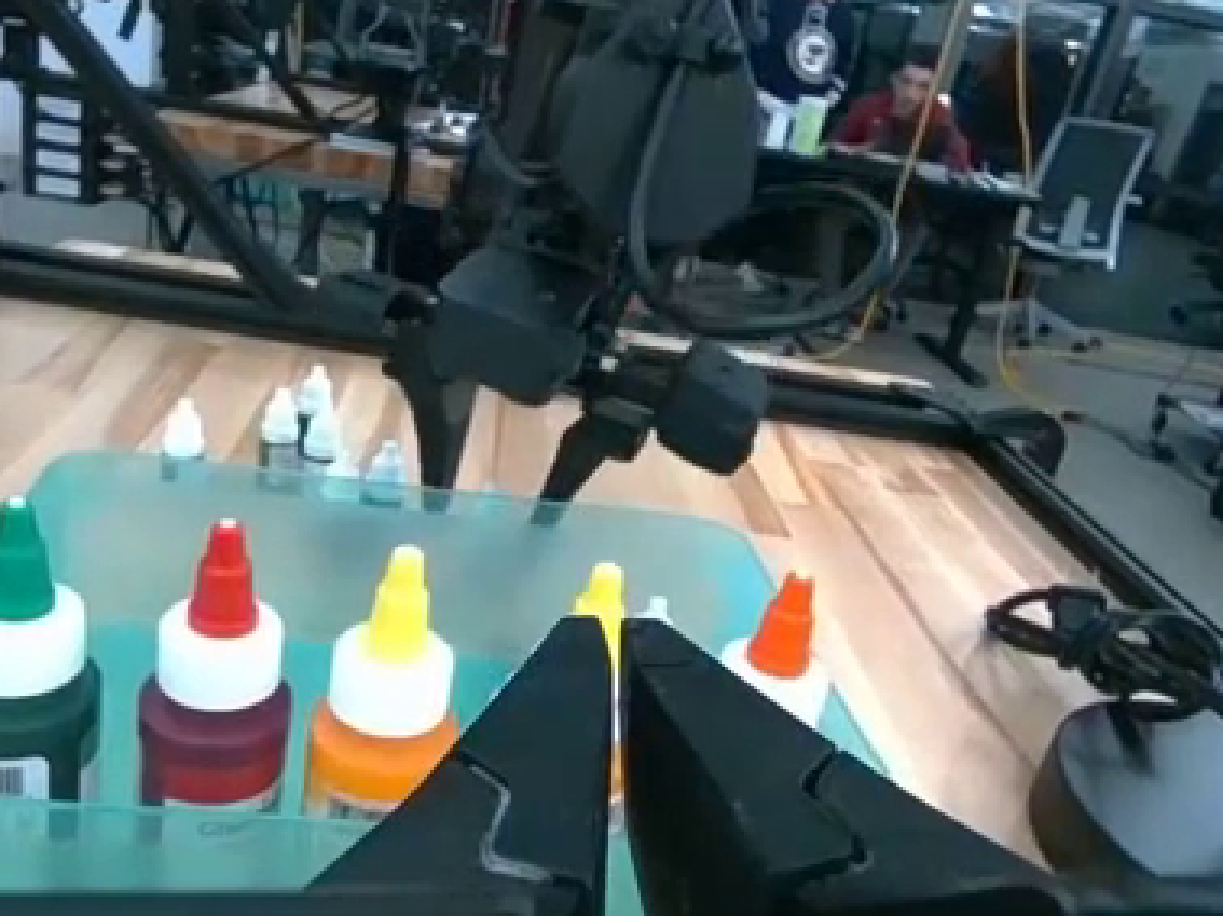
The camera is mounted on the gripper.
**6 cm of clearance, enough for the red-topped bottle at (218, 694)?**
yep

**Give the true size of the red-topped bottle at (218, 694) along its longest axis. Report lengths in cm. No need to be exact.**
6

